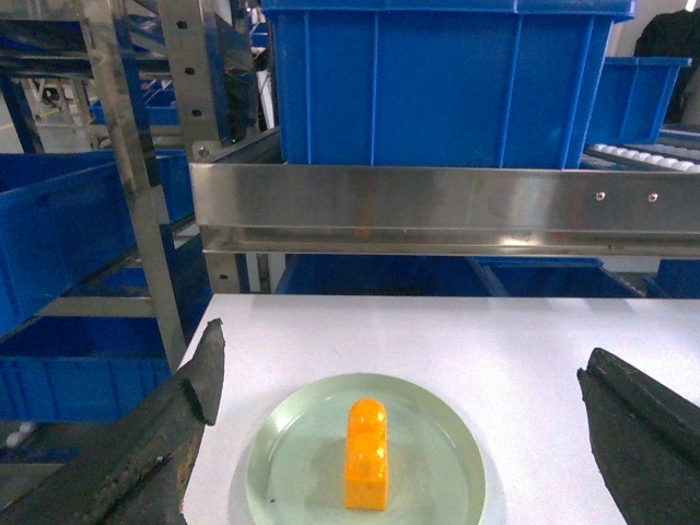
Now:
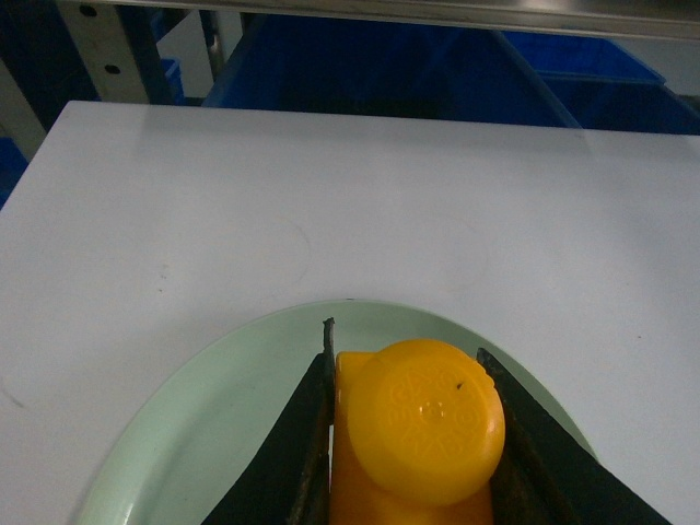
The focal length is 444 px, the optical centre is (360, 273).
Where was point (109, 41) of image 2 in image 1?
[226, 262]
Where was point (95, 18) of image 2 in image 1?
[222, 252]
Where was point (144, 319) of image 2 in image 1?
[263, 388]
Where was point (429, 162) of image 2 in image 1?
[401, 317]
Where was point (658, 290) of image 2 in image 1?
[520, 372]
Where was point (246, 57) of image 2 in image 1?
[296, 265]
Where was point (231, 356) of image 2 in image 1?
[306, 397]
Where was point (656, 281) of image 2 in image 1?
[520, 369]
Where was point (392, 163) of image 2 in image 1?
[381, 318]
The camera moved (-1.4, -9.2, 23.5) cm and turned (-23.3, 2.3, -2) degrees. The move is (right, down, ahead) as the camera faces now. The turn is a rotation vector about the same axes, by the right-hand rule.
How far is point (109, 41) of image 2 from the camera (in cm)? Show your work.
In image 1: (226, 262)
Lens distortion: small
Corrected for the turn = (226, 262) rotated by (23.3, -2.3, 2) degrees = (195, 61)
Disparity in x = 195 − 109 = 86 px
Pixels from centre = 195 − 360 = -165 px
Depth = (focal length × move right − pixels from centre × move ahead) ÷ disparity = (444 × (-1.4) − (-165) × 23.5) ÷ 86 = (-621.6 − (-3877.5)) ÷ 86 = 3255.9 ÷ 86 = 37.9 cm
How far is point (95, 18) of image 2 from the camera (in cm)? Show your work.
In image 1: (222, 252)
Lens distortion: small
Corrected for the turn = (222, 252) rotated by (23.3, -2.3, 2) degrees = (189, 48)
Disparity in x = 189 − 95 = 94 px
Pixels from centre = 189 − 360 = -171 px
Depth = (focal length × move right − pixels from centre × move ahead) ÷ disparity = (444 × (-1.4) − (-171) × 23.5) ÷ 94 = (-621.6 − (-4018.5)) ÷ 94 = 3396.9 ÷ 94 = 36.1 cm
